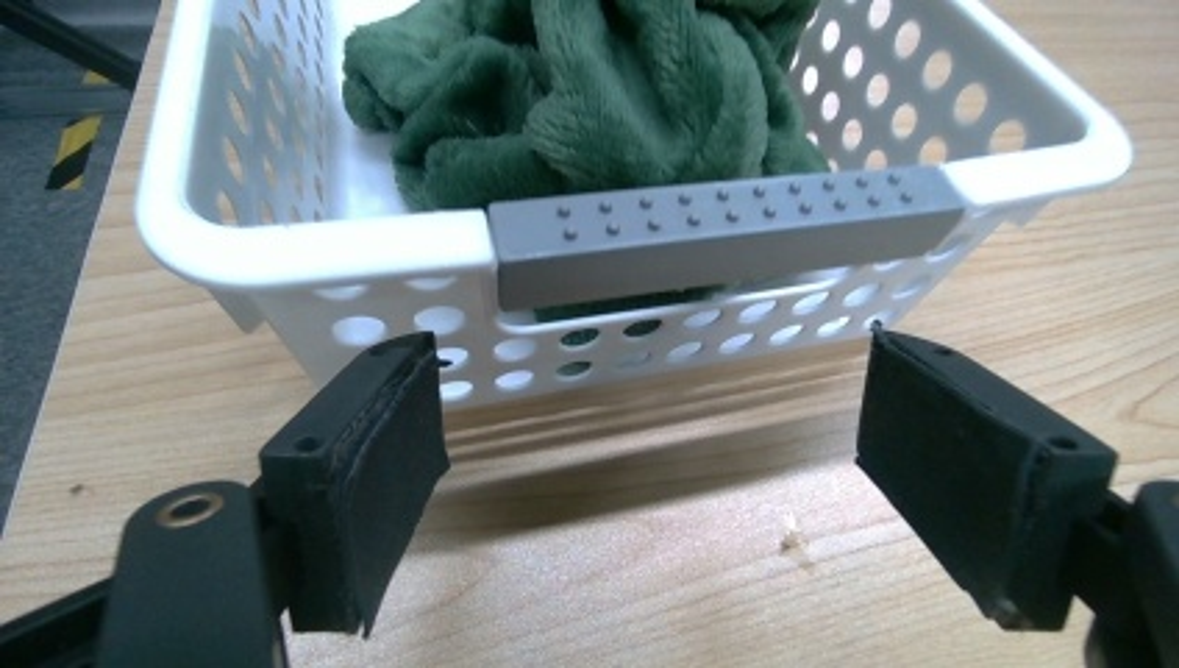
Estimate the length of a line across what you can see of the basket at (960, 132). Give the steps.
Physical size ≈ 15.0 cm
Opposite edges: (137, 203), (1046, 203)
Apparent size = 1046 − 137 = 909 px
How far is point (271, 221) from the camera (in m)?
0.13
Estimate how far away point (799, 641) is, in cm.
13.1
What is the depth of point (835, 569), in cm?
14.0
